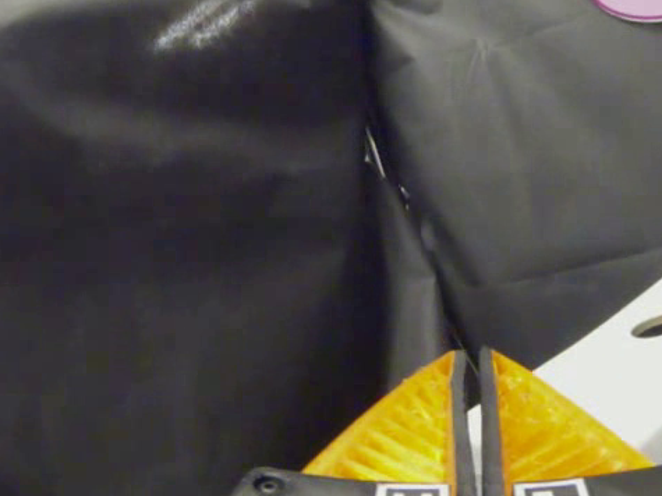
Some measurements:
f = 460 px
- How much larger is the depth of the point at [618, 291] than that of the point at [165, 385]? (in millimeters) Number only.
= 109
- Depth ordering question: the point at [549, 73] in front of the point at [169, 259] relative to the camera? (yes/no)
= no
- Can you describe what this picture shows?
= Two orange gripper fingers with dark inner edges point up from the bottom toward a large sheet of black, wrinkled material, with a white piece at the right and part of a pinkish-purple object in the top right corner.
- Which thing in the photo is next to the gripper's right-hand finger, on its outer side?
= A white surface with a hole in it is next to the gripper's right-hand finger.
- Can you tell how far the point at [133, 146] is from the camera? (in millimeters) Number only.
= 405
- Which is at a greater distance from the camera, the point at [375, 386] or the point at [421, 131]?
= point at [421, 131]
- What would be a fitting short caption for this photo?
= An orange-fingered gripper in front of creased black material.
